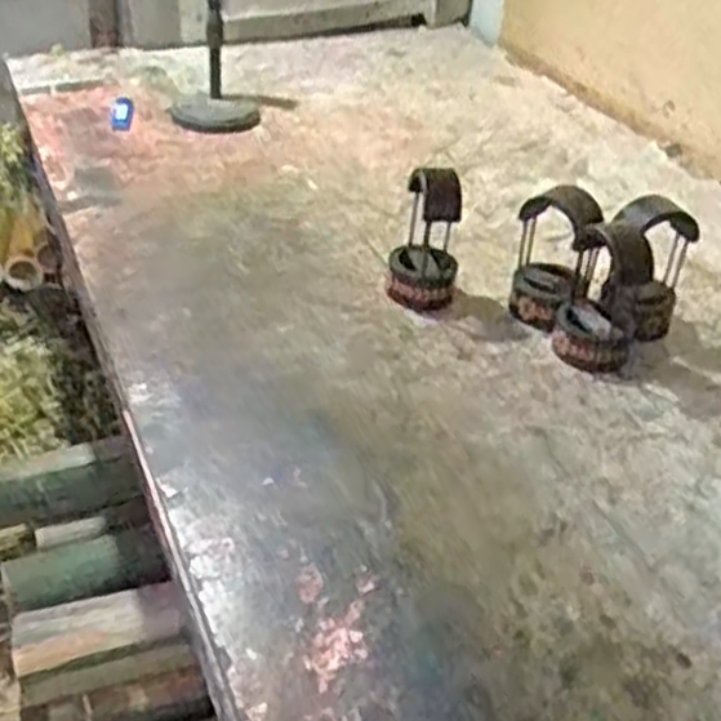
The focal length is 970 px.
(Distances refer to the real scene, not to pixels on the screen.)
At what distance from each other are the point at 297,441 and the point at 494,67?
0.910 m

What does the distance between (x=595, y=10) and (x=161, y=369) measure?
0.930 m

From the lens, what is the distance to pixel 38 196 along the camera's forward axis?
4.871ft

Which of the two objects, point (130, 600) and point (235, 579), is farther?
point (130, 600)

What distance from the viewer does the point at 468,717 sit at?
0.545 meters

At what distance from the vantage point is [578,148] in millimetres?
1223

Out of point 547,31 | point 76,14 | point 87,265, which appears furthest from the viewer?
point 76,14

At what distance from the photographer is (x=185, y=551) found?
649mm

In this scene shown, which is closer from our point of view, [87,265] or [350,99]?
[87,265]

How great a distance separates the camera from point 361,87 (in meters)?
1.359

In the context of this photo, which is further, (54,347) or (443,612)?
(54,347)

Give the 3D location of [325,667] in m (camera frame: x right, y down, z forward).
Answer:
(-0.021, 0.181, 0.573)

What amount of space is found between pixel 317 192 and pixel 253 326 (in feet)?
0.921

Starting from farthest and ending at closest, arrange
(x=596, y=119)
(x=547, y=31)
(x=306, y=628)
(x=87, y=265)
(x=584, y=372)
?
(x=547, y=31)
(x=596, y=119)
(x=87, y=265)
(x=584, y=372)
(x=306, y=628)

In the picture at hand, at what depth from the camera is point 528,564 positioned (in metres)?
0.641

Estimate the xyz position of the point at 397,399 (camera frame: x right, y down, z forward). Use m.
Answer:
(0.029, 0.031, 0.773)

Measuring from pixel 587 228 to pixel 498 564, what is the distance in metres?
0.316

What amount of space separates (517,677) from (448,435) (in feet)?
0.680

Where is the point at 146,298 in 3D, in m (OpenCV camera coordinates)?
(-0.197, -0.057, 0.889)

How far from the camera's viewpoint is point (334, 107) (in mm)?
1290

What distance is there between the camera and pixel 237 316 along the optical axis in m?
0.857

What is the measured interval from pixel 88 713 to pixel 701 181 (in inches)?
34.61

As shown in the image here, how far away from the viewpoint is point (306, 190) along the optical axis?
1.072 metres
